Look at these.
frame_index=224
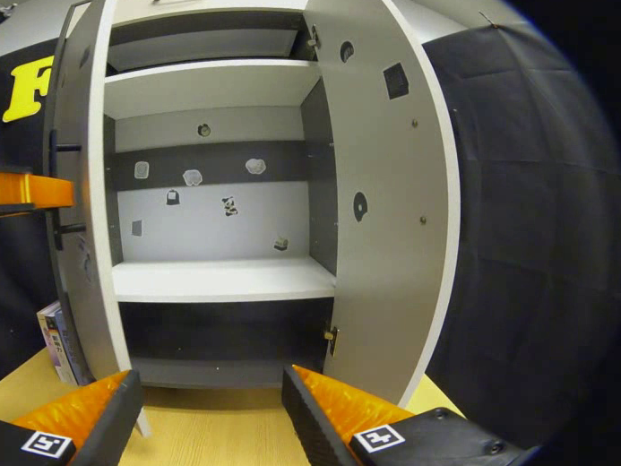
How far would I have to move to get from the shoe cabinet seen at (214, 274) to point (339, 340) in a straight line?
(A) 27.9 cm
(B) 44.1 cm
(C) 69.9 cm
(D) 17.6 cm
A
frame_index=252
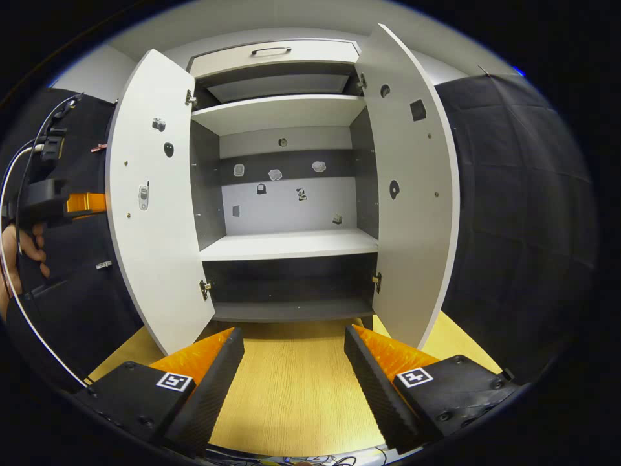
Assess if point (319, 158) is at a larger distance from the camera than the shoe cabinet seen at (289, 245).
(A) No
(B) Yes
B
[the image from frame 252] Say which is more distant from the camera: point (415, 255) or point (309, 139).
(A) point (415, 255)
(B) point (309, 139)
B
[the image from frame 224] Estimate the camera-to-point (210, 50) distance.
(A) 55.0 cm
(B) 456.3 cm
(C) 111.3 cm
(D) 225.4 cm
A
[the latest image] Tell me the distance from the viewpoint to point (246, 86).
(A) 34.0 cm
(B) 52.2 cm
B
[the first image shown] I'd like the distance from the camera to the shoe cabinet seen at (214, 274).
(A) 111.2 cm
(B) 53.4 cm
B
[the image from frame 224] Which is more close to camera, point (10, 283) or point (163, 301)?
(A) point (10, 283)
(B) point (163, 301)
B
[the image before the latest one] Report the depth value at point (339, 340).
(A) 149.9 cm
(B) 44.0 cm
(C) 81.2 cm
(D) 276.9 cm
B
